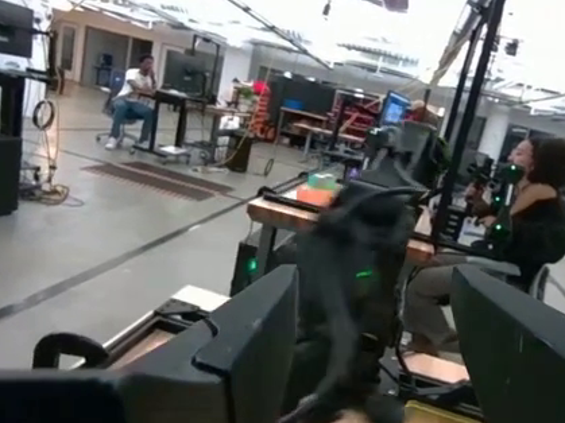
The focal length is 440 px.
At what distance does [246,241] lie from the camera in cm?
237.0

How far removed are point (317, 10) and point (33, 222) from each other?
12.496ft

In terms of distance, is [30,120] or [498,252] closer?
[498,252]

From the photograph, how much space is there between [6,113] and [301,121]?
308.1cm

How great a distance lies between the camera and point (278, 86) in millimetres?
5619

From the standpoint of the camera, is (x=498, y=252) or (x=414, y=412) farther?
(x=498, y=252)

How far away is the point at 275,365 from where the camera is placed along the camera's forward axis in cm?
8.4

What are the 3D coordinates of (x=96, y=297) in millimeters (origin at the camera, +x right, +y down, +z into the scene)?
(-1035, 484, 2618)

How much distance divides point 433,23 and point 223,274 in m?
3.849

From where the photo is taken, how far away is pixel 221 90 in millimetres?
5840

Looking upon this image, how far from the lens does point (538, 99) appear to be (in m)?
4.674

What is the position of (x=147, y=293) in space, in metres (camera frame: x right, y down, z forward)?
(-0.799, 0.492, 2.760)

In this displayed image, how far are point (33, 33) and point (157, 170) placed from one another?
2.012m

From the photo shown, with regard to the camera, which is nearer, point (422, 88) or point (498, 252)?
point (498, 252)

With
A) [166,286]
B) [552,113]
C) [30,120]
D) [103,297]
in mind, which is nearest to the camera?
[103,297]

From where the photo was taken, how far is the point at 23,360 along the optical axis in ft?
6.636

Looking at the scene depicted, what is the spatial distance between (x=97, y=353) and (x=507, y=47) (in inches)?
207.54

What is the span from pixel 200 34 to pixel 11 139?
292.5cm

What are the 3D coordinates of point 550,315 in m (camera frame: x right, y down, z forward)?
(0.047, 0.019, 0.071)

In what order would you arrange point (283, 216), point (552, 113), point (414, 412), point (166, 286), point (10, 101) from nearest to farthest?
point (414, 412) → point (283, 216) → point (166, 286) → point (10, 101) → point (552, 113)

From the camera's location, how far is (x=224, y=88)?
582.5cm

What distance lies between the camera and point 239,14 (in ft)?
18.037

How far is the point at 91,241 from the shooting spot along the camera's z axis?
3.355m
